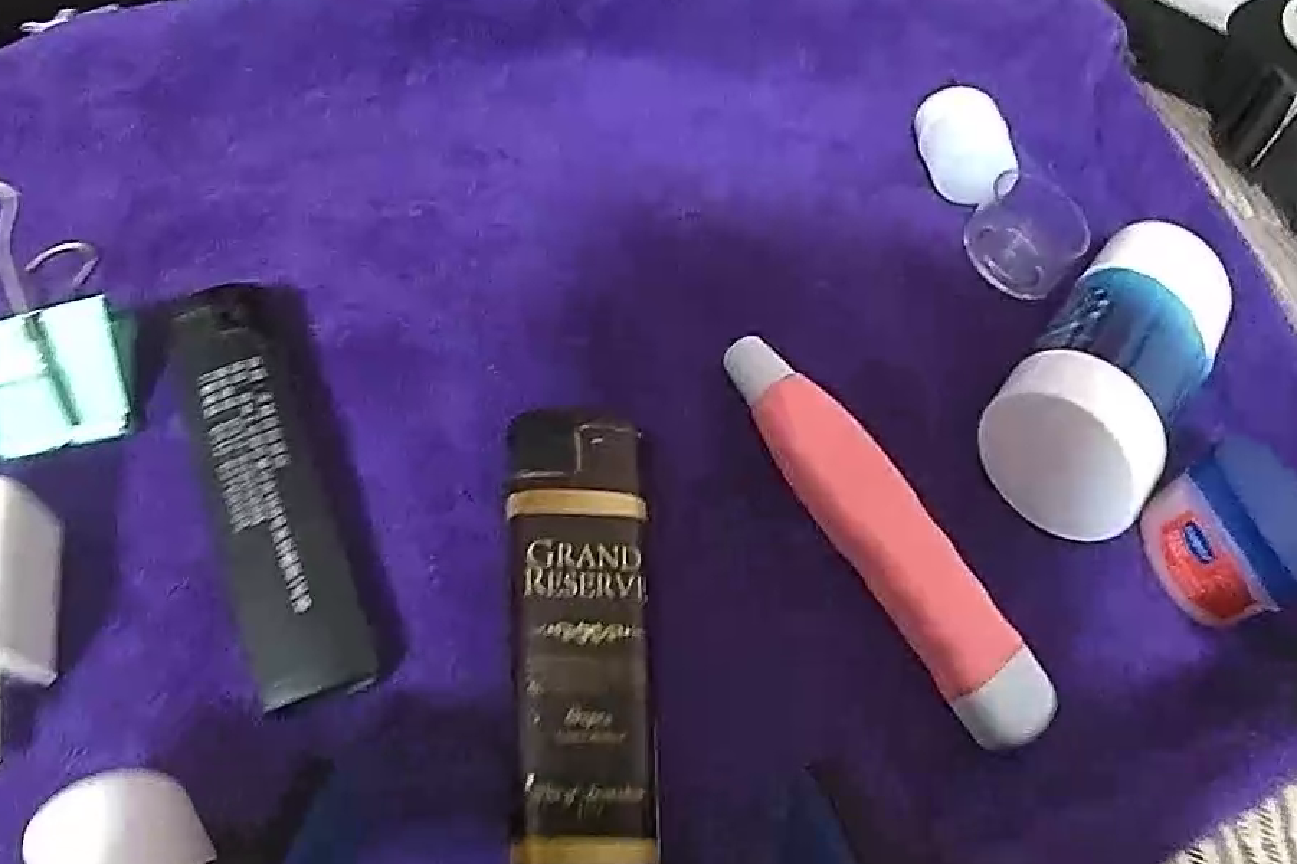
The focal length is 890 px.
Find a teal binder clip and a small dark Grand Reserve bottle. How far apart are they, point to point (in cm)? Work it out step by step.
Teal binder clip: pixel (38, 380), depth ≈ 13.9 cm
Small dark Grand Reserve bottle: pixel (573, 471), depth ≈ 14.5 cm
Gap in the image plane ≈ 10.0 cm
Depth gap = 14.5 - 13.9 = 0.6 cm
Total distance = √(gap in the image plane² + depth gap²) = √(10.0² + 0.6²) = 10.0 cm
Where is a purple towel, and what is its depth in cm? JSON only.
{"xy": [526, 179], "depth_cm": 17.9}
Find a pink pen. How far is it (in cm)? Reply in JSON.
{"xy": [838, 471], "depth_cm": 14.9}
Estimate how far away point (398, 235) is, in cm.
17.1
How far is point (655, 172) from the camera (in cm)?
18.3
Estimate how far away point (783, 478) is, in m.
0.160
